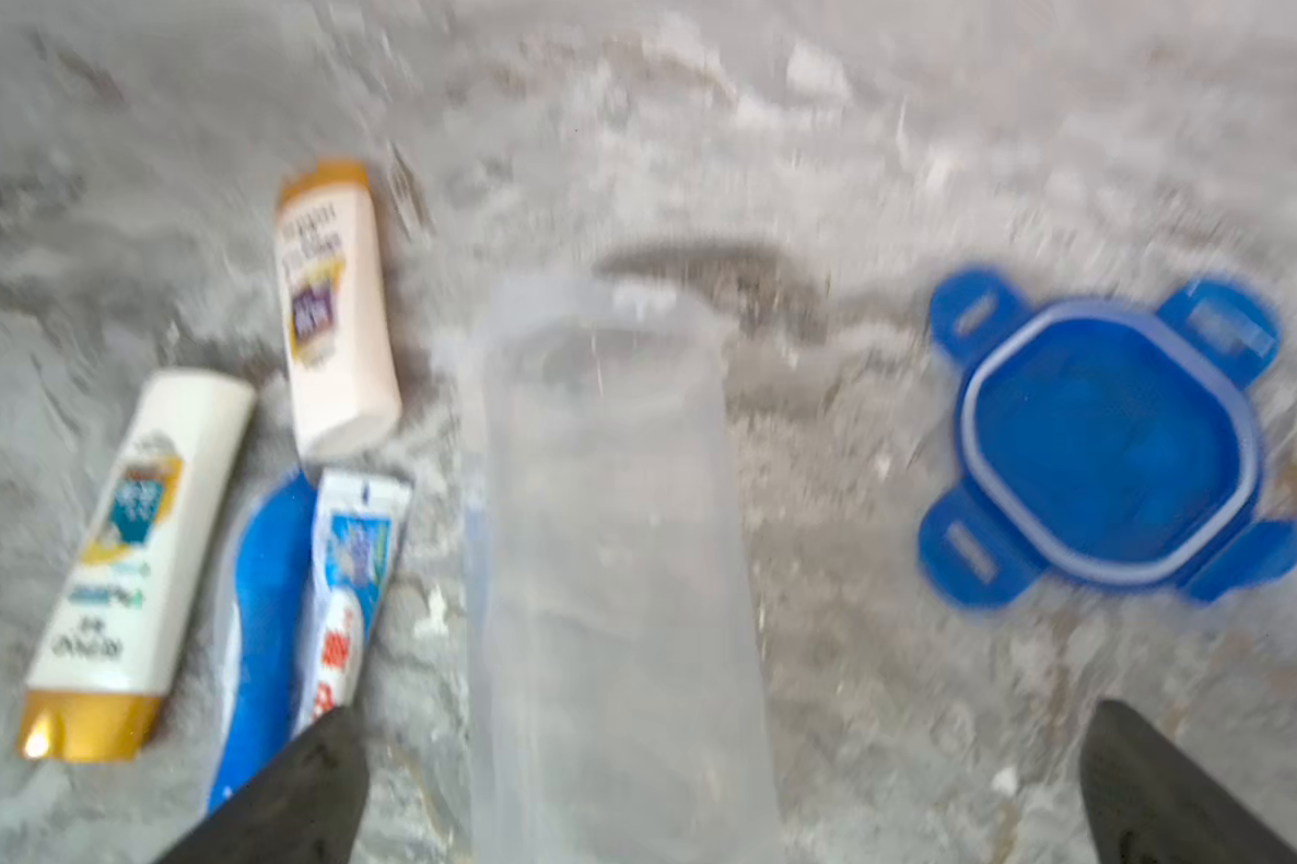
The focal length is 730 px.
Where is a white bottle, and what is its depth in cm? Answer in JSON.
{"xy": [346, 390], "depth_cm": 26.8}
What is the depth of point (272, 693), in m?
0.23
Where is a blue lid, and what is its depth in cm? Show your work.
Position in the image: (1103, 418)
Edges: (1108, 301), (1108, 587)
Size in the image = 587 - 301 = 286 px
Actual size ≈ 8.6 cm
Distance from the camera = focal length * actual size / size in the image = 730 * 8.6 / 286 = 22.0 cm
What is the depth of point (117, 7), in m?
0.44
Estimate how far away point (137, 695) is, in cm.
23.8
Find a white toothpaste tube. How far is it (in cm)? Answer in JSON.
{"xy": [360, 514], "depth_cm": 26.0}
